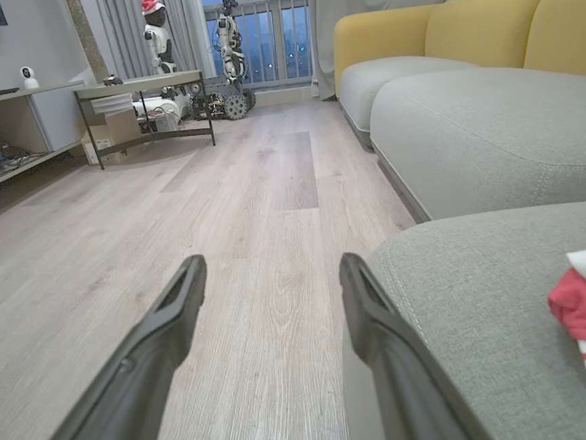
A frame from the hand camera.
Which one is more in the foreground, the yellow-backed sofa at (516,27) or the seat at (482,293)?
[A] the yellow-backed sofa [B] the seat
[B] the seat
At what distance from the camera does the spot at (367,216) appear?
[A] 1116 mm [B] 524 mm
[A] 1116 mm
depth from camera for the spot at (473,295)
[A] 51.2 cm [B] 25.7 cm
[B] 25.7 cm
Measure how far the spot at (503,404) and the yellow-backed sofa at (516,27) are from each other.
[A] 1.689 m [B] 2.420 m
[A] 1.689 m
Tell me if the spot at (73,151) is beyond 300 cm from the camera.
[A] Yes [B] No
[B] No
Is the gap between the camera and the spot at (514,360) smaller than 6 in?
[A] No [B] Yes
[A] No
